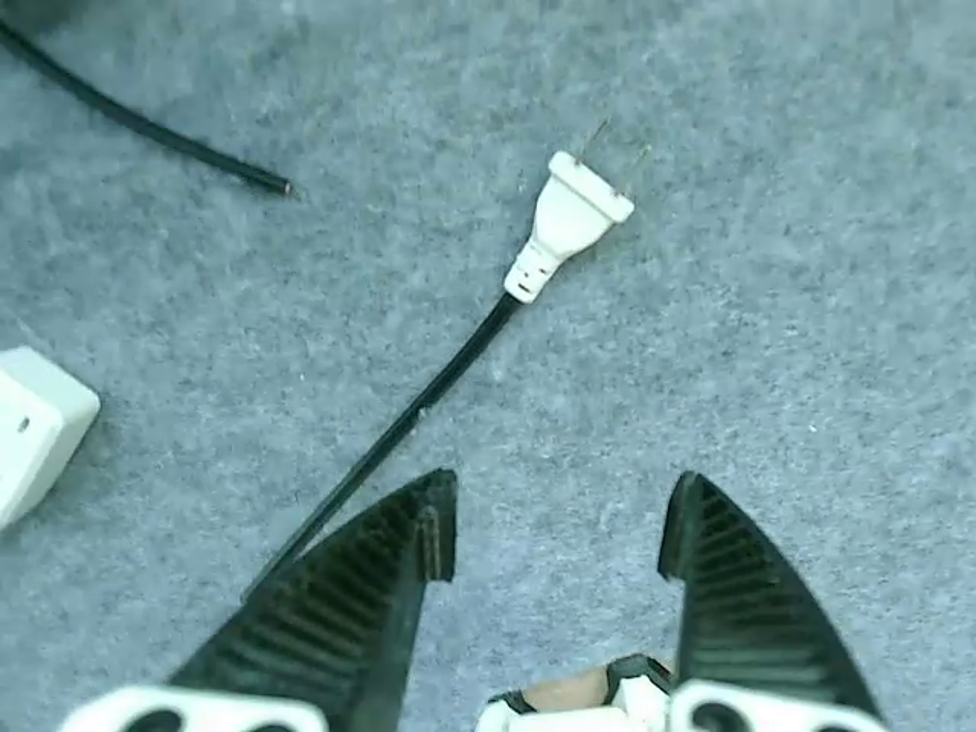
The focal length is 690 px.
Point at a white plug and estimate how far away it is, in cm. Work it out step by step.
Pixel: (577, 206)
Edges: (508, 292), (598, 177)
Size in the image = sqrt((598 - 508)^2 + (292 - 177)^2) = 146 px
Actual size: about 3.9 cm
Depth = focal length * actual size / size in the image = 690 * 3.9 / 146 = 18.4 cm
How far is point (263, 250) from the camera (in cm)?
19.1
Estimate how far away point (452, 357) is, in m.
0.202
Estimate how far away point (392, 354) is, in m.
0.202
